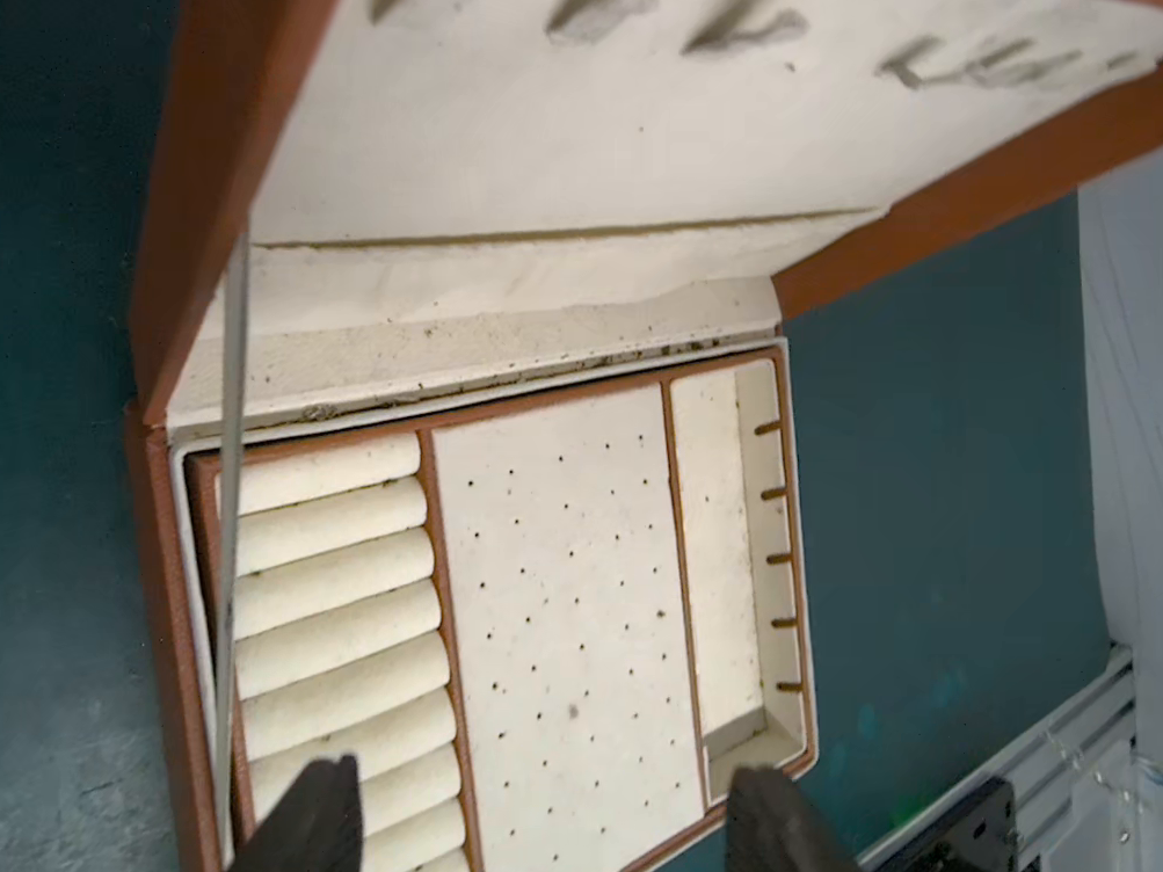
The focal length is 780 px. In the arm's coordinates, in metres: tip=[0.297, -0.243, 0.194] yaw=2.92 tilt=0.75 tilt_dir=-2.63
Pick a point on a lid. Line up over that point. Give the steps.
Lid: at (610, 24)
Going straight down, the gripper lands at: (272, 586)
Gap right in the image ≈ 0.013 m
Gap up in the image ≈ 0.093 m
Image right, in the arm's axes = (cos(yaw), sin(yaw)) = (cos(2.92), sin(2.92)) = (-0.976, 0.220)
Image up, in the arm's axes = (-sin(yaw), cos(yaw)) = (-0.220, -0.976)
Move = gap right · image right + gap up · image up = 0.013 · (-0.976, 0.220) + 0.093 · (-0.220, -0.976) = (-0.033, -0.088) m
Goal = tip + move = (0.297, -0.243) + (-0.033, -0.088) = (0.264, -0.331) m
Length of the move = √((-0.033)² + (-0.088)²) = 0.094 m
Already lined up (within 0.02 m)? 0.094 ≥ 0.02, so no
